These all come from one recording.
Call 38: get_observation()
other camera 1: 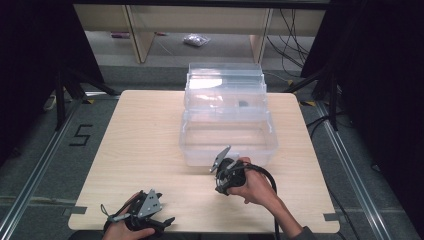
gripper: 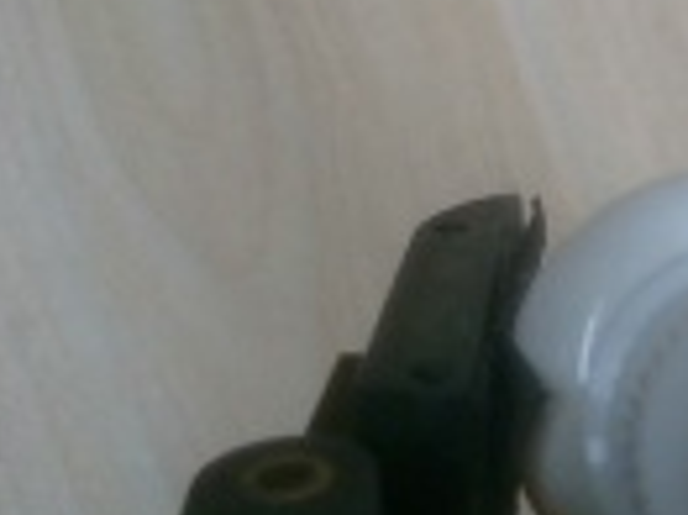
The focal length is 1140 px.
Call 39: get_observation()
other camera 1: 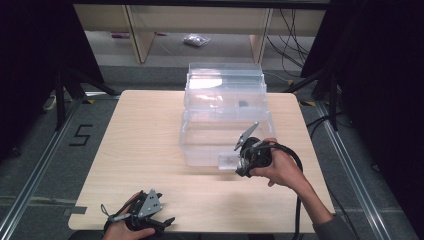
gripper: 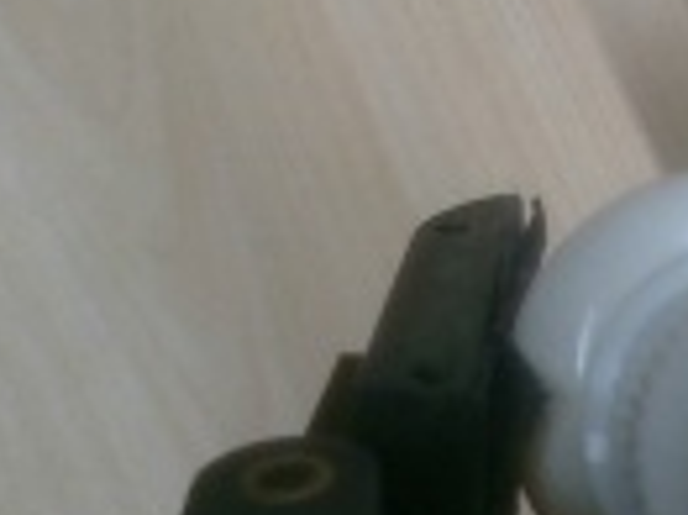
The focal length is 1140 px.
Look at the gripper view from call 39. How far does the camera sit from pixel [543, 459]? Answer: 0.081 meters
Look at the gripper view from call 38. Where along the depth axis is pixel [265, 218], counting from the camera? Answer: 0.173 meters
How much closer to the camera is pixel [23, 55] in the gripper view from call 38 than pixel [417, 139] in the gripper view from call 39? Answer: 0.049 meters
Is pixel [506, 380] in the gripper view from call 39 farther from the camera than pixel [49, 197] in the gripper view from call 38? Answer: No
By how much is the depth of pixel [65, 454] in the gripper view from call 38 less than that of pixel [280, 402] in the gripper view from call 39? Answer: 0.055 meters
